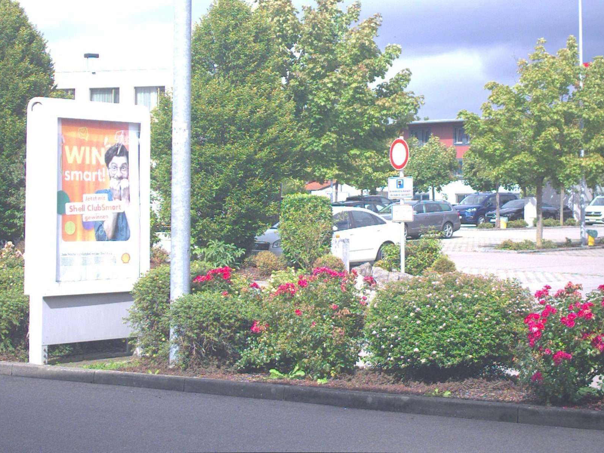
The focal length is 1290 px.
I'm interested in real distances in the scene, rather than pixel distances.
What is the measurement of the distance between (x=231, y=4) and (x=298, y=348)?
56.0 ft

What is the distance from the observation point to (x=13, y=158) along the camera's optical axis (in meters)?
32.1

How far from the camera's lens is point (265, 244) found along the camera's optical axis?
28022 mm

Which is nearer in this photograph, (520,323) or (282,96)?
(520,323)

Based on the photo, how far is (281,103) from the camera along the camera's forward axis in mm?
26793

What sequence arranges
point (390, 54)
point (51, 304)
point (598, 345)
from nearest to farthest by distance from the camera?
point (598, 345) → point (51, 304) → point (390, 54)

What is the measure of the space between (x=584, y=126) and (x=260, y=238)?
1610cm

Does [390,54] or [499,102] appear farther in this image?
[499,102]

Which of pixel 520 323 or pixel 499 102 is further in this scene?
pixel 499 102

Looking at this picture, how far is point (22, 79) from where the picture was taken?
32.6 meters

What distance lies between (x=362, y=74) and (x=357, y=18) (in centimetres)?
227

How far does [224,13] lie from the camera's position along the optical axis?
27121mm

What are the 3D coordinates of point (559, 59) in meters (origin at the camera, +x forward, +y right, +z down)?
(40.29, 7.99, -5.15)

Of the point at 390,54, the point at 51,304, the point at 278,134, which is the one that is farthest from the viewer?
the point at 390,54

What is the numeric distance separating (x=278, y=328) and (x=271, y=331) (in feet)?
0.48

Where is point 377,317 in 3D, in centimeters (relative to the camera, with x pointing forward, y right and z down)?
(1090, 64, 76)

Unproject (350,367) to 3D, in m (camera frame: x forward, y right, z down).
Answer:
(10.68, 0.40, 1.16)

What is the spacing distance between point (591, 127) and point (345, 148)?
17.3 m

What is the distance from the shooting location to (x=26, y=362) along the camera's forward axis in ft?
43.9

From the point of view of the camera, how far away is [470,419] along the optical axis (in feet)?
31.2

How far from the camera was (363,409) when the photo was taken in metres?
9.98

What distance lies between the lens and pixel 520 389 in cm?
1041

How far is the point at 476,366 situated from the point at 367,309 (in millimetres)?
1162
